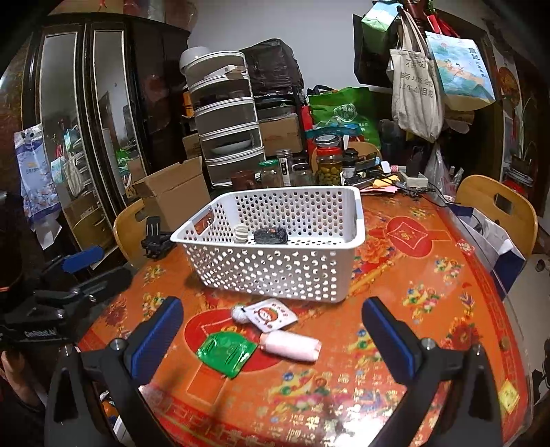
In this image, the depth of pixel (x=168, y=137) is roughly 1149 millimetres.
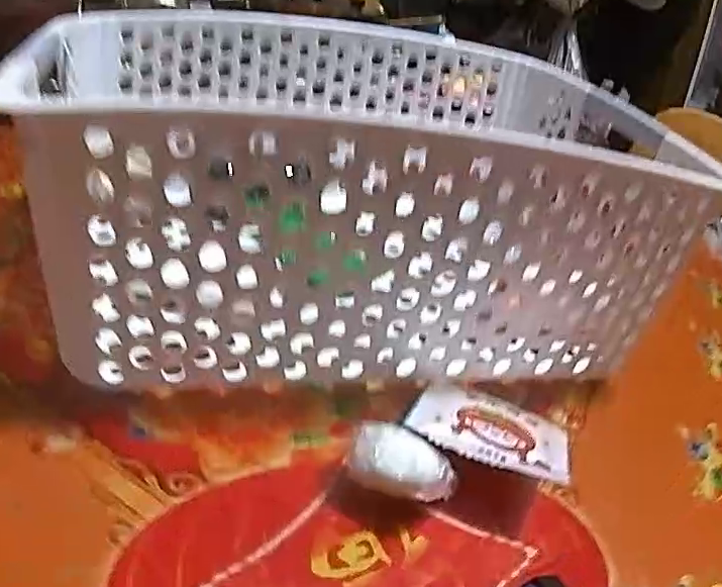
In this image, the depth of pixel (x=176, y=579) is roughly 172 millimetres.
